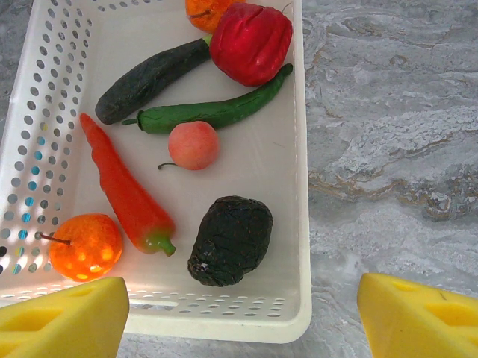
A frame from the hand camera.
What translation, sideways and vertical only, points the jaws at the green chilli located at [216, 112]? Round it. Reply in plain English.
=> For the TCP to aim directly at the green chilli located at [216, 112], the required in-plane correction is 2 centimeters to the left and 1 centimeter up.
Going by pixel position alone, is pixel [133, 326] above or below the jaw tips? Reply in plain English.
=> Pixel [133, 326] appears below the jaw tips in the image.
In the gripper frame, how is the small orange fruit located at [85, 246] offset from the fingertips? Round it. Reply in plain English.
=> The hand-frame displacement from the fingertips to the small orange fruit located at [85, 246] is 13 centimeters to the left, 9 centimeters down and 13 centimeters forward.
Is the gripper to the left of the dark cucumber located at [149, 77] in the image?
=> no
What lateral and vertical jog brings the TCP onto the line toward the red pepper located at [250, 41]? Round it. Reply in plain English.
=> To aim the arm at the red pepper located at [250, 41], jog it 1 centimeter to the right and 7 centimeters up.
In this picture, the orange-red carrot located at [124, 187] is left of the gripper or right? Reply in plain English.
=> The side of the gripper that the orange-red carrot located at [124, 187] is on is the left.
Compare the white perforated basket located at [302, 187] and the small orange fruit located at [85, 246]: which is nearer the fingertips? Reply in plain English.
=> Looking at the white perforated basket located at [302, 187] and the small orange fruit located at [85, 246], the one closer to the robot's fingers is the white perforated basket.
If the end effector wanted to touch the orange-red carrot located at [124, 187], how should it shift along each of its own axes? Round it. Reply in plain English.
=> The hand-frame displacement from the fingertips to the orange-red carrot located at [124, 187] is 11 centimeters to the left, 5 centimeters down and 17 centimeters forward.
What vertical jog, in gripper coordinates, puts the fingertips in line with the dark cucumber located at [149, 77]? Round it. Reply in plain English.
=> In the gripper frame, the vertical correction needed to align with the dark cucumber located at [149, 77] is 4 centimeters up.
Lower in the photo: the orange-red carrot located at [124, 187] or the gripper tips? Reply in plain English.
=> In the photo, the gripper tips appear lower than the orange-red carrot located at [124, 187].
